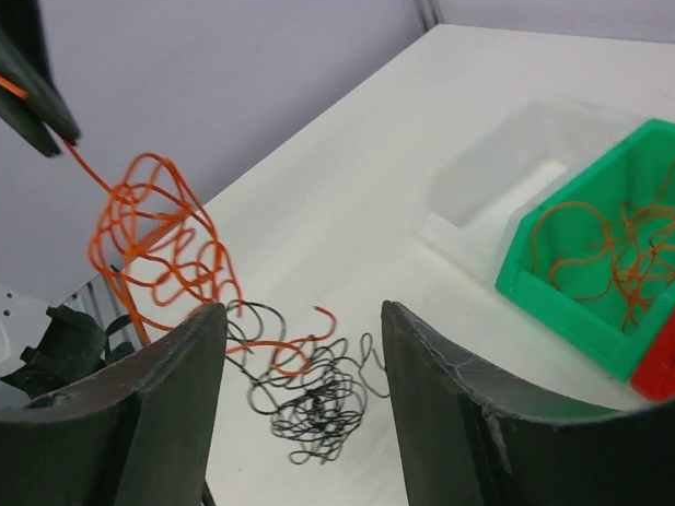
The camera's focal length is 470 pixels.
I want the depth gap: how far behind the point at x=637, y=388 is the point at x=489, y=208? (Unit: metres) about 0.196 metres
Find the distance between the point at x=262, y=274 and the camera. (Unit: metres) about 0.590 metres
How far apart, point to point, are the point at x=262, y=274 and the point at x=489, y=208? (Unit: metres) about 0.277 metres
Could you estimate how far the point at x=347, y=48 is from the camera? (Unit: metres) about 0.837 metres
